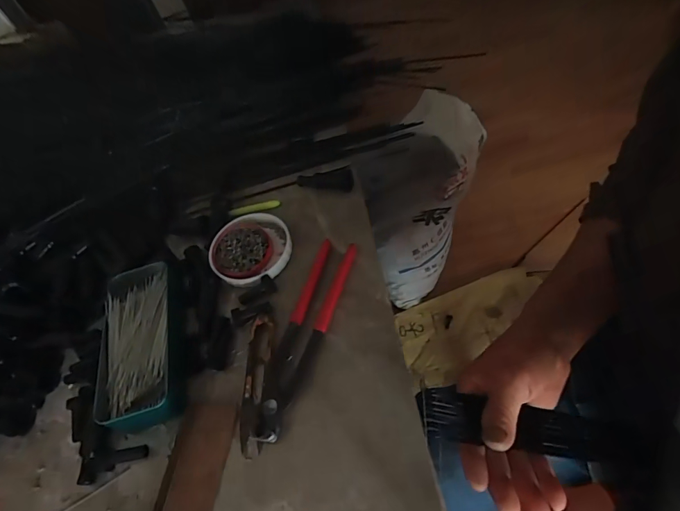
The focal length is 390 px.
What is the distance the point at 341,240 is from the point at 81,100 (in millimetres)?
417

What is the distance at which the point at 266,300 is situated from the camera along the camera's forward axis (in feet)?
1.286

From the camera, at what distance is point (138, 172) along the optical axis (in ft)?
1.636

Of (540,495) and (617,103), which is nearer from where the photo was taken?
(540,495)

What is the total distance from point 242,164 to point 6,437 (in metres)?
0.370

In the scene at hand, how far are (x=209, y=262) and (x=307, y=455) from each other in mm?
220

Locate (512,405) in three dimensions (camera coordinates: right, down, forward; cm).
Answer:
(13.0, 11.2, 29.4)

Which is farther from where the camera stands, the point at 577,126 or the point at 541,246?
the point at 577,126

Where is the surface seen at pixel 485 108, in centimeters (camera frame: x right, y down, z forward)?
(56.6, -57.1, 152.1)

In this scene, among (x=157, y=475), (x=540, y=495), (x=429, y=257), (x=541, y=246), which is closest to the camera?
(x=540, y=495)

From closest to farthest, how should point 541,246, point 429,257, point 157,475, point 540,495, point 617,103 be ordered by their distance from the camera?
point 540,495 → point 157,475 → point 429,257 → point 541,246 → point 617,103

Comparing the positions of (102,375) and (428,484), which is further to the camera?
(102,375)

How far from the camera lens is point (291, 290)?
0.404 meters

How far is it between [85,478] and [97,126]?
42.2 cm

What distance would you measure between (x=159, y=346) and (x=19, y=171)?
1.145 feet

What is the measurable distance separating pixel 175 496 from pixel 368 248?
0.272 meters

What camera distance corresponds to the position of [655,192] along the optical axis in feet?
1.173

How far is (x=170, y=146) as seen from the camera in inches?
19.84

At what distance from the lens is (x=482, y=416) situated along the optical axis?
0.986 ft

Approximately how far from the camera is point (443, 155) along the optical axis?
0.878 m

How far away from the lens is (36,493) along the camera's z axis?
331mm

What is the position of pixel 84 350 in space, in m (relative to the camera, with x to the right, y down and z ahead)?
(-0.257, 0.095, 0.393)

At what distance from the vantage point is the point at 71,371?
1.267 feet
